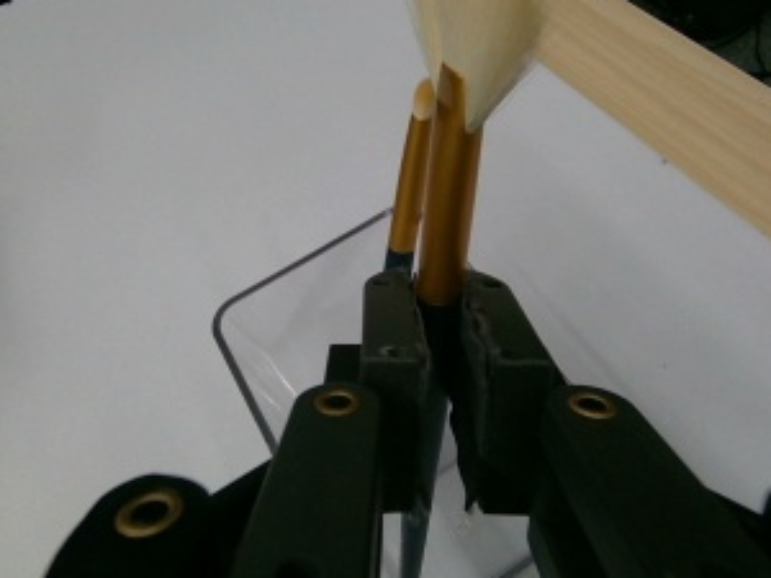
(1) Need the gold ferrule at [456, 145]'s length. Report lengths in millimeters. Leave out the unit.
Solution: 36
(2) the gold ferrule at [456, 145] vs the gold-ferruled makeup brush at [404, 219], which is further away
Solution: gold-ferruled makeup brush
